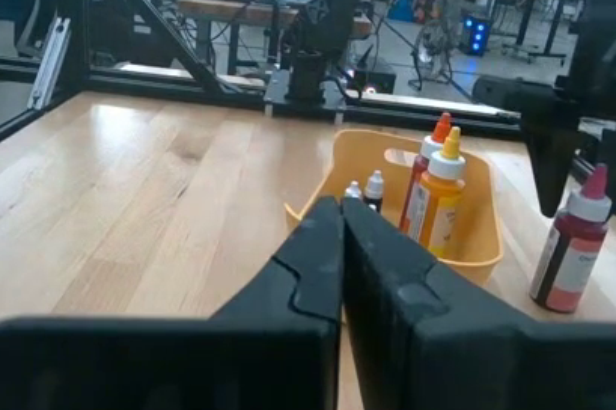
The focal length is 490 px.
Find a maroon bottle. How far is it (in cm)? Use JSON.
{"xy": [574, 244], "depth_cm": 36.0}
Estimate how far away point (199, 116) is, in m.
0.711
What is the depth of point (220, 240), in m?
0.424
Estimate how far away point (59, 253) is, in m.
0.383
